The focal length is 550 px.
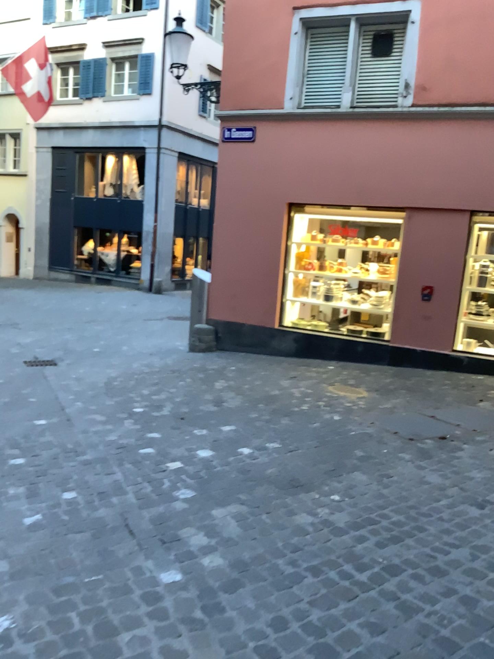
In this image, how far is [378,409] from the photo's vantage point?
16.1ft

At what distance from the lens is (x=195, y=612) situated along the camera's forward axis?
6.77 feet

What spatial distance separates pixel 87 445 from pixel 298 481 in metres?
1.56

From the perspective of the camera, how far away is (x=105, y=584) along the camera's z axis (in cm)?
222

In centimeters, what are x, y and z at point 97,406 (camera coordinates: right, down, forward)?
(-134, 76, 498)

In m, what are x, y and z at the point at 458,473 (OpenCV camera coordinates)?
(1.35, 0.96, 3.52)

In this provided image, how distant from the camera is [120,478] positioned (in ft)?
11.0

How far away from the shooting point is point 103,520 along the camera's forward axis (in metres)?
2.81

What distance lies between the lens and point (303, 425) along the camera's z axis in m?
4.53

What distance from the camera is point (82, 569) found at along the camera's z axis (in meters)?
2.33

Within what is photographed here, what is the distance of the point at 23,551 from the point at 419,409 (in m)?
3.50

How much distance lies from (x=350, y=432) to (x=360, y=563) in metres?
1.90

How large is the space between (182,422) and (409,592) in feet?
8.72

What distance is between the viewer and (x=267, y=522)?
284cm

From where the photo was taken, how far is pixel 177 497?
3.14 m

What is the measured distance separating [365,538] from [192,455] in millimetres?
1463

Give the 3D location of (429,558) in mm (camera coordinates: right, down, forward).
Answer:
(834, 1073, 2508)
